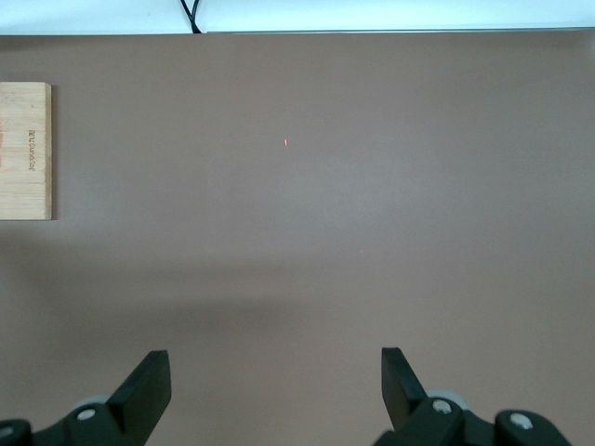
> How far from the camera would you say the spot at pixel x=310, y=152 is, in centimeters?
It's about 62.6 centimeters away.
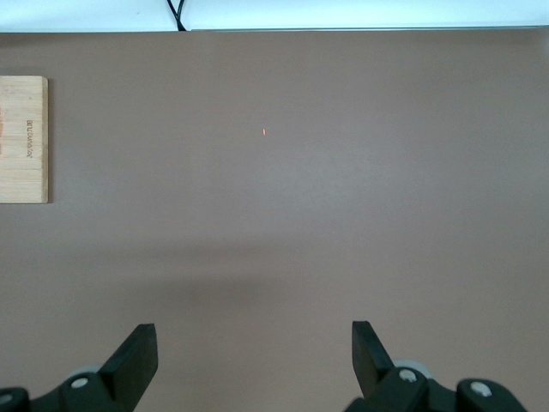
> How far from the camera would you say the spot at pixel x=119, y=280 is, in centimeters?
It's about 63.0 centimeters away.
